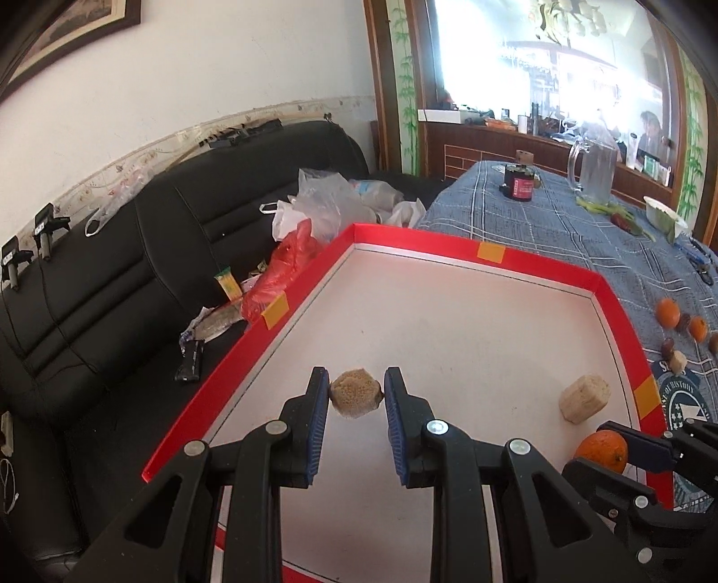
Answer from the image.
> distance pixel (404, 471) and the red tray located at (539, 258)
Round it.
23 cm
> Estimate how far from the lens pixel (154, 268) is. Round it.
67 cm
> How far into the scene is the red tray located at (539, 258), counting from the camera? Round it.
21 cm
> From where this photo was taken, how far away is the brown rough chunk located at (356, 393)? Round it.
11 cm
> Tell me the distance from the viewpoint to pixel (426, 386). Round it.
15 cm
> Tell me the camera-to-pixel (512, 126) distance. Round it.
83 cm
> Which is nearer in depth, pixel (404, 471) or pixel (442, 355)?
pixel (404, 471)
